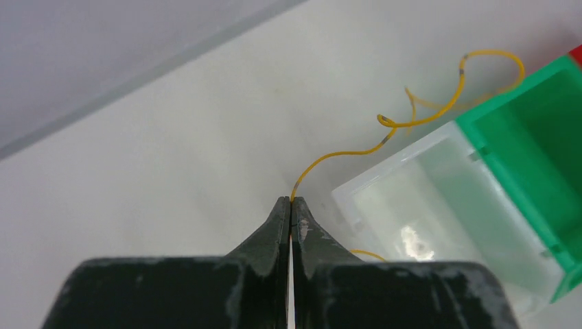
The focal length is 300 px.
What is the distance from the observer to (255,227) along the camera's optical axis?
309 mm

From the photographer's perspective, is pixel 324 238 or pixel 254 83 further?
pixel 254 83

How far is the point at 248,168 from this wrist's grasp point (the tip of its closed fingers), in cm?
18.0

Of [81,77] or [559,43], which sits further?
[559,43]

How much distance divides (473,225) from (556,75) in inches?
5.98

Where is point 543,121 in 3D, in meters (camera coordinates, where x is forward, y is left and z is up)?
(0.296, -0.250, 0.044)

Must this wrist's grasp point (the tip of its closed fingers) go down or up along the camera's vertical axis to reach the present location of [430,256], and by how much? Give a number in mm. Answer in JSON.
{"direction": "down", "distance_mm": 73}

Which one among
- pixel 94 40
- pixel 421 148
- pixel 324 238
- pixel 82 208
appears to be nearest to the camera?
pixel 324 238

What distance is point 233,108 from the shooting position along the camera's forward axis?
1.102ft

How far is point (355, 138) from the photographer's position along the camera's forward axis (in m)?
0.33

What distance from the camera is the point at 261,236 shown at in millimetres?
94

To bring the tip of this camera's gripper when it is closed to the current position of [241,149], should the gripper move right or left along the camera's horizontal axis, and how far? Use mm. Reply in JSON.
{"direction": "left", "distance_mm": 58}

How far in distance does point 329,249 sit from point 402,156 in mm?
180

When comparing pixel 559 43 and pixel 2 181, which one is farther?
pixel 559 43

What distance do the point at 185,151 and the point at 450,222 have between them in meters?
0.29

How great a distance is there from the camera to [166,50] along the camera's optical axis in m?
0.35

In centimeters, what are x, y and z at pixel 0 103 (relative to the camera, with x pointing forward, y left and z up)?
(29.5, 29.6, 6.3)

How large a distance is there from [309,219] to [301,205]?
18 mm

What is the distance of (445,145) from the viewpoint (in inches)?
9.99

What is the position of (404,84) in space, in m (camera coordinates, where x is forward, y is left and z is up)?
(0.339, -0.125, 0.093)

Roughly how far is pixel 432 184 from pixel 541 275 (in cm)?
11.5

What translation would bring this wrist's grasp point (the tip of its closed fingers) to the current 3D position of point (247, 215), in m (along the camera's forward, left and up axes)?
(0.162, 0.049, -0.034)

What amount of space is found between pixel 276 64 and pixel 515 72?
0.908ft

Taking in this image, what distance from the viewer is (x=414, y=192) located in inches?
12.26

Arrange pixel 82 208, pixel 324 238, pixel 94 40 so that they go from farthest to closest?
pixel 82 208, pixel 94 40, pixel 324 238

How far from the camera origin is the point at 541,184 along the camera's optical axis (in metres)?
0.31

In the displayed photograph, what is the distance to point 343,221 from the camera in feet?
1.01
